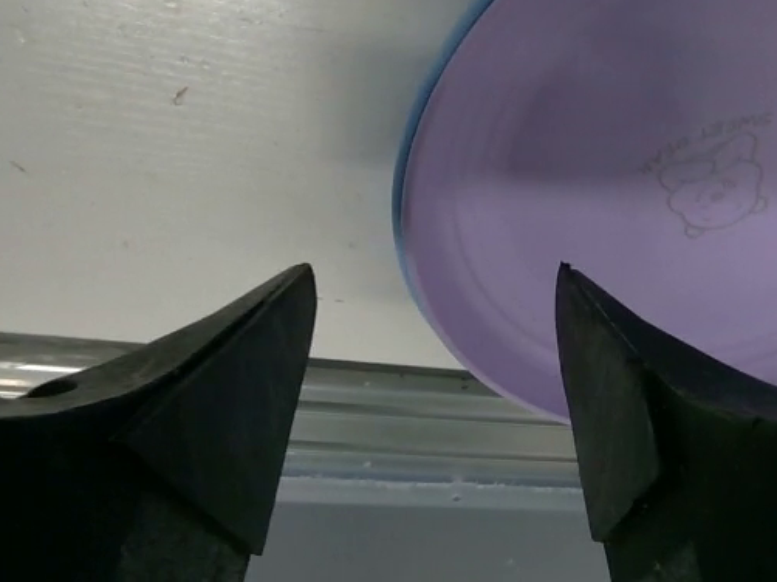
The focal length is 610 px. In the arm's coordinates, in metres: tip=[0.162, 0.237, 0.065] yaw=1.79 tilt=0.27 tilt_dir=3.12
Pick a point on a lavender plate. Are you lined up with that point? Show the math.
Lavender plate: pixel (681, 109)
Where the gripper would land: (430, 206)
Error right in the image: about 0.076 m
Error up in the image: about 0.021 m
Image right, in the arm's axes = (cos(yaw), sin(yaw)) = (cos(1.79), sin(1.79)) = (-0.217, 0.976)
Image up, in the arm's axes = (-sin(yaw), cos(yaw)) = (-0.976, -0.217)
Move = error right * image right + error up * image up = 0.076 * (-0.217, 0.976) + 0.021 * (-0.976, -0.217) = (-0.037, 0.070) m
Target = tip + move = (0.162, 0.237) + (-0.037, 0.070) = (0.125, 0.307) m
Distance to move = sqrt((-0.037)^2 + 0.070^2) = 0.079 m
Lined up (within 0.02 m)? 0.079 >= 0.02, so no
